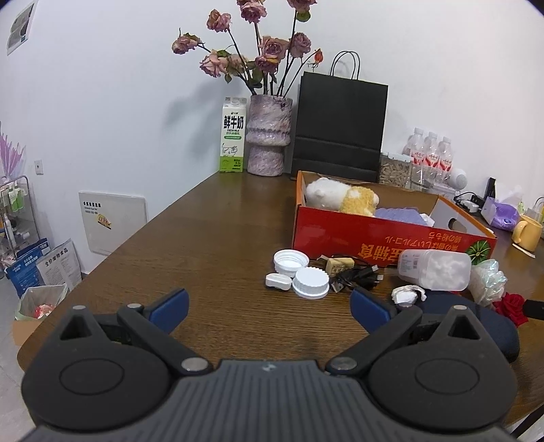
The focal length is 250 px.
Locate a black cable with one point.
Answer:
(357, 276)

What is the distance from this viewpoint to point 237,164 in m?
0.758

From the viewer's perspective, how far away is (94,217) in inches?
39.96

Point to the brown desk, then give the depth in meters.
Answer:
(211, 238), 0.363 meters

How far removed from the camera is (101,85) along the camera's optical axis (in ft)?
2.527

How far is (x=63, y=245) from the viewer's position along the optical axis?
1.052 m

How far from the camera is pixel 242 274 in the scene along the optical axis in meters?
0.289

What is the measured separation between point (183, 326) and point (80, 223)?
4.072 ft

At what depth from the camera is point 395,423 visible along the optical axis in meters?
0.036

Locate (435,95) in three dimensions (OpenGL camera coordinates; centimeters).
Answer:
(57.7, 46.3, -65.6)

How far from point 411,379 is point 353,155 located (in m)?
0.714

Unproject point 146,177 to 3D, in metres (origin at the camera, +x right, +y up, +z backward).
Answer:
(-0.489, 0.199, -0.912)

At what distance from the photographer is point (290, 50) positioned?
21.27 inches

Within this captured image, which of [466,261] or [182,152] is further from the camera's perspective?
[182,152]

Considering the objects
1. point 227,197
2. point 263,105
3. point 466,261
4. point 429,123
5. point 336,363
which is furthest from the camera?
point 429,123

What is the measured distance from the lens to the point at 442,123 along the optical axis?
69.1 centimetres

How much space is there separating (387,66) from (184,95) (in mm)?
705

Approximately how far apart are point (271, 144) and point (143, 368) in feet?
2.297

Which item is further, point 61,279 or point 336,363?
point 61,279
